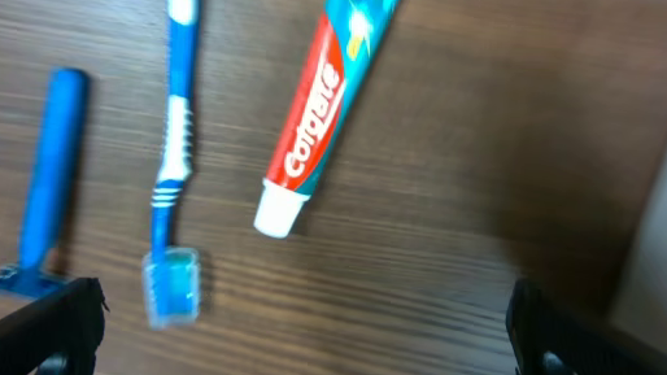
**Question:** With columns numbered from the right edge, is the column shift that would bring the blue handle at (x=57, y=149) to the centre negative or positive?
A) negative
B) positive
**Answer:** A)

**Question:** If you guide a person facing the camera toward the blue handle by clock directions, with 12 straight ahead, is it closer to 9 o'clock or 3 o'clock?
A) 3 o'clock
B) 9 o'clock
**Answer:** A)

